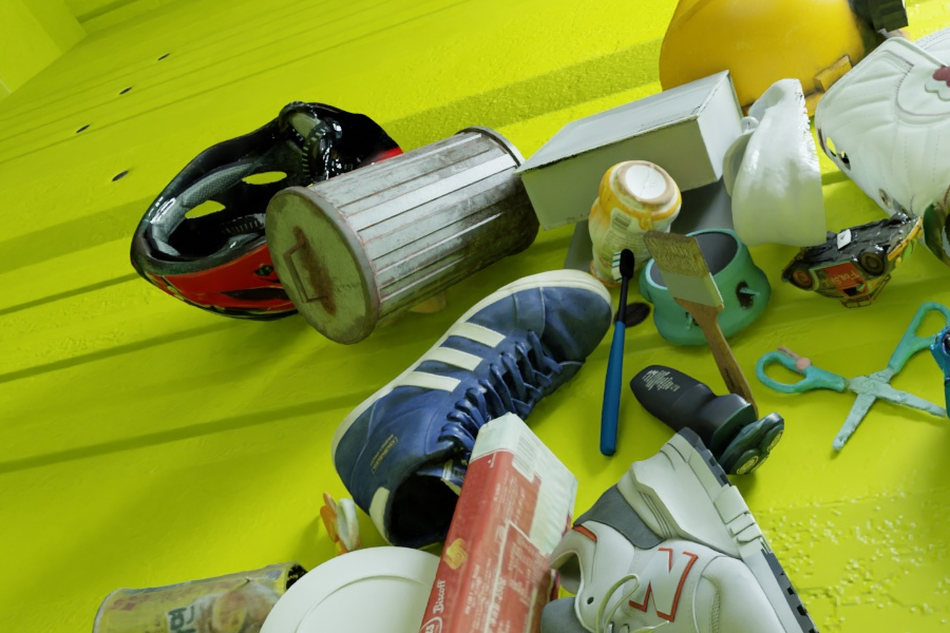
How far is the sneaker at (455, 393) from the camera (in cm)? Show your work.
Edge pixels: (586, 274), (380, 534)
Physical size parallel to the image plane ≈ 22.4 cm
Apparent size = √((586 − 380)² + (534 − 274)²) = 332 px
Focal length ≈ 970 px
Depth = focal length × physical size ÷ apparent size = 970 × 22.4 ÷ 332 = 65.4 cm
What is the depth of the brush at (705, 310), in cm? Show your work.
Edge pixels: (669, 232), (757, 413)
Physical size parallel to the image plane ≈ 12.1 cm
Apparent size = √((757 − 669)² + (413 − 232)²) = 201 px
Depth = focal length × physical size ÷ apparent size = 970 × 12.1 ÷ 201 = 58.4 cm
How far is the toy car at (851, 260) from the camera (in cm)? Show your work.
Edge pixels: (782, 277), (921, 221)
Physical size parallel to the image plane ≈ 10.1 cm
Apparent size = √((921 − 782)² + (277 − 221)²) = 150 px
Depth = focal length × physical size ÷ apparent size = 970 × 10.1 ÷ 150 = 65.3 cm
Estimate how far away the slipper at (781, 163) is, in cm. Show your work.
Edge pixels: (779, 79), (804, 247)
Physical size parallel to the image plane ≈ 12.9 cm
Apparent size = √((804 − 779)² + (247 − 79)²) = 170 px
Depth = focal length × physical size ÷ apparent size = 970 × 12.9 ÷ 170 = 73.6 cm
